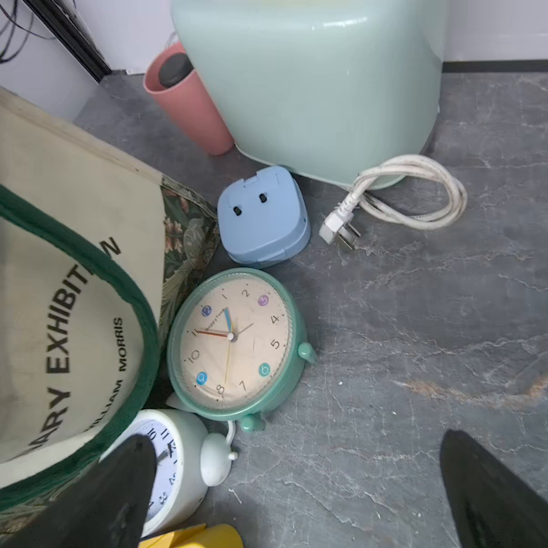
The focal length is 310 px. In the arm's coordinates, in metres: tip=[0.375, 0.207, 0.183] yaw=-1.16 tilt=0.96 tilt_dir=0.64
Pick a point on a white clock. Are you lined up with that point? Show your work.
White clock: at (194, 455)
Going straight down, the gripper lands at: (363, 442)
Error right in the image ≈ -0.132 m
Error up in the image ≈ -0.010 m
Image right, in the arm's axes = (cos(yaw), sin(yaw)) = (cos(-1.16), sin(-1.16)) = (0.399, -0.917)
Image up, in the arm's axes = (-sin(yaw), cos(yaw)) = (0.917, 0.399)
Move = error right × image right + error up × image up = -0.132 × (0.399, -0.917) + (-0.010) × (0.917, 0.399) = (-0.062, 0.117) m
Target = tip + move = (0.375, 0.207) + (-0.062, 0.117) = (0.313, 0.324) m
Length of the move = √((-0.062)² + 0.117²) = 0.132 m
Lined up (within 0.02 m)? 0.132 ≥ 0.02, so no
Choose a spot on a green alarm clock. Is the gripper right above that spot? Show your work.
Green alarm clock: at (237, 352)
Going straight down, the gripper lands at: (363, 442)
Error right in the image ≈ -0.094 m
Error up in the image ≈ 0.062 m
Image right, in the arm's axes = (cos(yaw), sin(yaw)) = (cos(-1.16), sin(-1.16)) = (0.399, -0.917)
Image up, in the arm's axes = (-sin(yaw), cos(yaw)) = (0.917, 0.399)
Move = error right × image right + error up × image up = -0.094 × (0.399, -0.917) + 0.062 × (0.917, 0.399) = (0.019, 0.111) m
Target = tip + move = (0.375, 0.207) + (0.019, 0.111) = (0.394, 0.318) m
Length of the move = √(0.019² + 0.111²) = 0.113 m
Lined up (within 0.02 m)? 0.113 ≥ 0.02, so no
